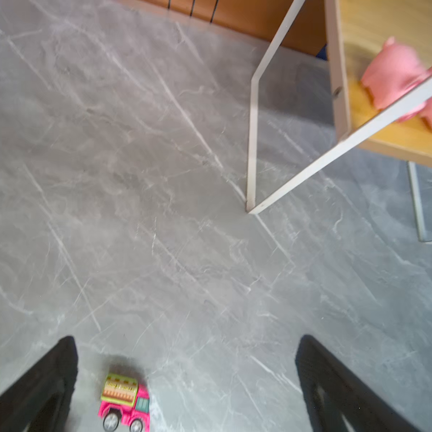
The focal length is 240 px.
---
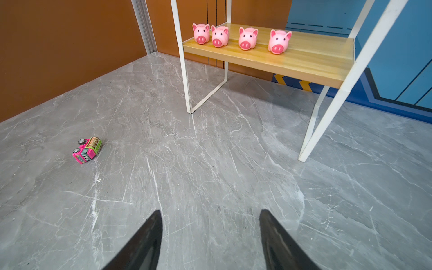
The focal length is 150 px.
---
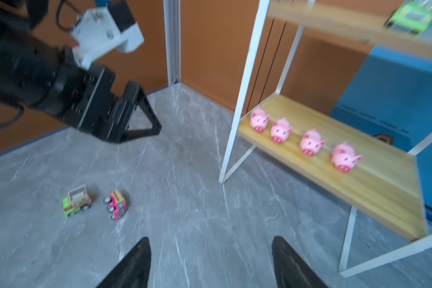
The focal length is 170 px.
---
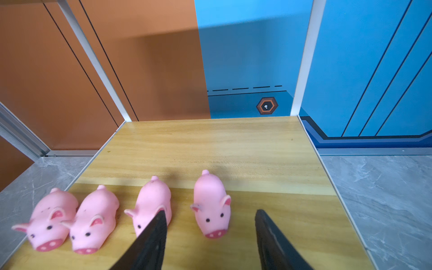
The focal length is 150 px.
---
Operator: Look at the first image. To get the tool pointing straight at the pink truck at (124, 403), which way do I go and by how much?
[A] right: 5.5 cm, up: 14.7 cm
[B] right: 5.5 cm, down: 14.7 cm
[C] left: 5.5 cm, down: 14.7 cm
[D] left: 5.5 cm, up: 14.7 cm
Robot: [C]
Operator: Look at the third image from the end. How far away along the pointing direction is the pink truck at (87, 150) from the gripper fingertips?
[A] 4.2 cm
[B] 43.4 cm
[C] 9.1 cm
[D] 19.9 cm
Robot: [D]
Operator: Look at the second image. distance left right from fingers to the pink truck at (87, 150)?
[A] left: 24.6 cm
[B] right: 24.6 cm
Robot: [A]
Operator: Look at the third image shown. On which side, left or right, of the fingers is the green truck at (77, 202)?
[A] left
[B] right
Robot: [A]
